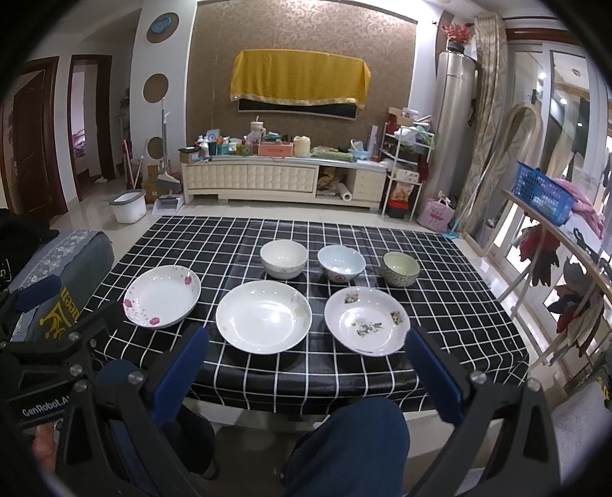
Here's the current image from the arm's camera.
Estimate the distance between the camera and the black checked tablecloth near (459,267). 26.5 inches or so.
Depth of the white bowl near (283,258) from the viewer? 23.1 inches from the camera.
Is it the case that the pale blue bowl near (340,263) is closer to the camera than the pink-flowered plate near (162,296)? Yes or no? no
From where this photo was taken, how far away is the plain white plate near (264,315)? Roughly 17.8 inches from the viewpoint.
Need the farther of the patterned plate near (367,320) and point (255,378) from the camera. The patterned plate near (367,320) lies farther out.
